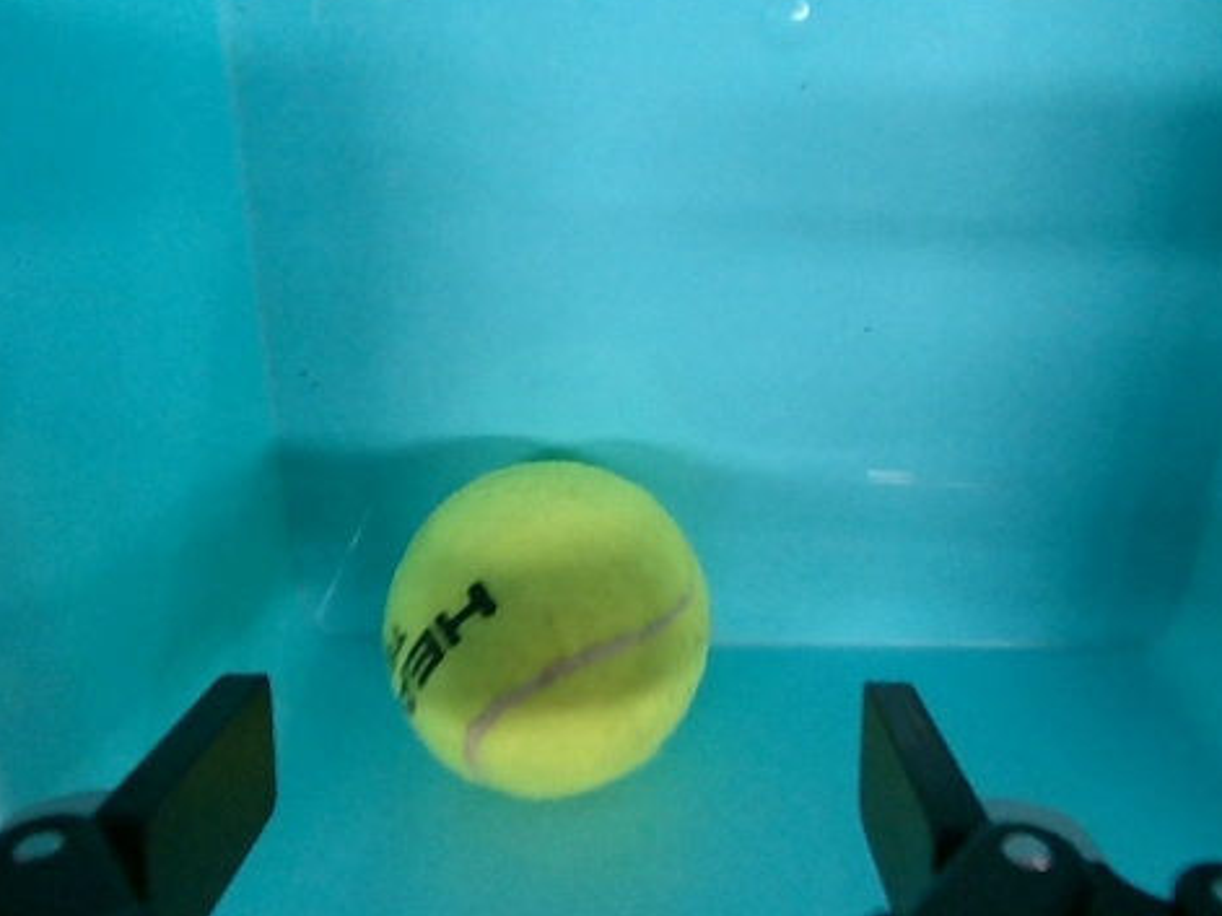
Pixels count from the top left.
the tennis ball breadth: 2.5 inches.
